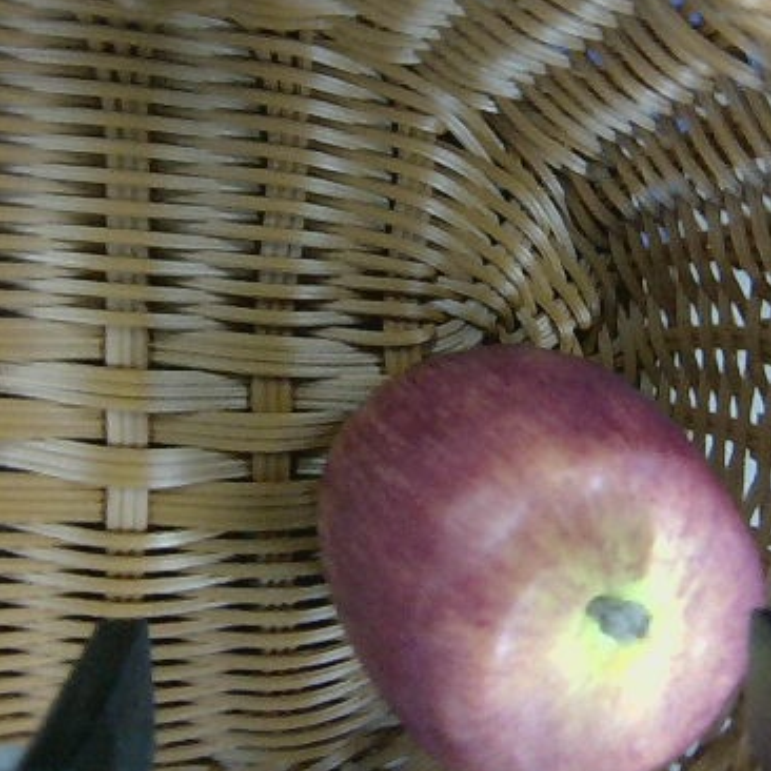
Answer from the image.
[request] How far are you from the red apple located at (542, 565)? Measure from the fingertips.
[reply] 2 centimetres
